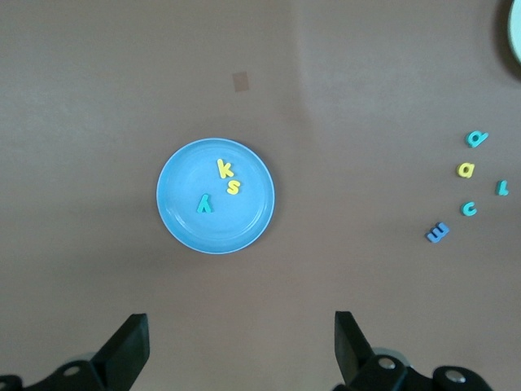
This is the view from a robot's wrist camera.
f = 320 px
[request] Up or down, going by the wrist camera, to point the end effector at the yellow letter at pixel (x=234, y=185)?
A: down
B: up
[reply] B
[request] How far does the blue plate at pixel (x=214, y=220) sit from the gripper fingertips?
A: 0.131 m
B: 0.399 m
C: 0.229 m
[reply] B
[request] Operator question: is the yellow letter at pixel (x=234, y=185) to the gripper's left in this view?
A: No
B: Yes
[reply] B
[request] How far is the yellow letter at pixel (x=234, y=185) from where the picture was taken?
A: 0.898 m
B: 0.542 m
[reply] B
